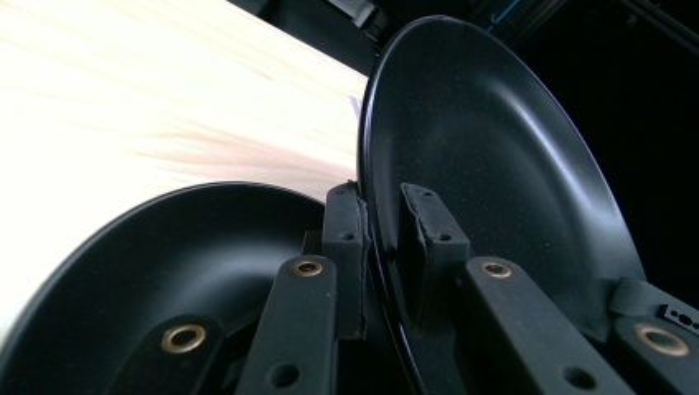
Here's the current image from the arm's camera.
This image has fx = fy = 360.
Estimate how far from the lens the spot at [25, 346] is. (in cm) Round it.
12cm
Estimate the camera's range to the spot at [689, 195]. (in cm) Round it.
131cm
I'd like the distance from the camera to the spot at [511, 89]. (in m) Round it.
0.22m
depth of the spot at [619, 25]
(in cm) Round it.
154cm
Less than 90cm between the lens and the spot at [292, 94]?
yes
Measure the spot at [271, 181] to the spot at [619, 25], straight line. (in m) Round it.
1.92m
